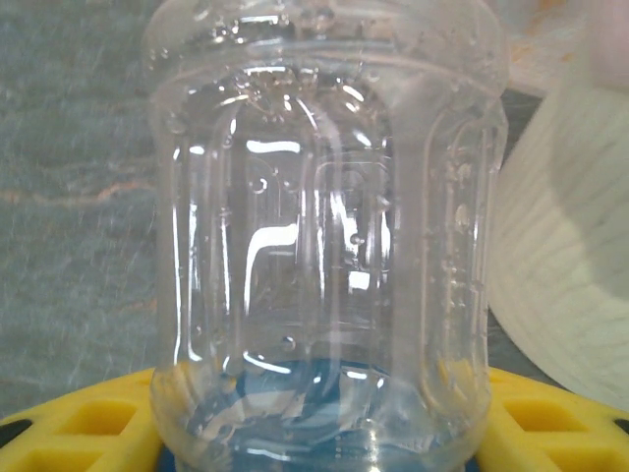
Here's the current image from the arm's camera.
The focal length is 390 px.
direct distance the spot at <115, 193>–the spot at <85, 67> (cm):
17
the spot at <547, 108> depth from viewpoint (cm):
21
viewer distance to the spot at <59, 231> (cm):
30
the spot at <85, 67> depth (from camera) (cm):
39
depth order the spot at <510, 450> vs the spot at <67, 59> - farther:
spot at <67, 59>
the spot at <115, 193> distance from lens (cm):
32
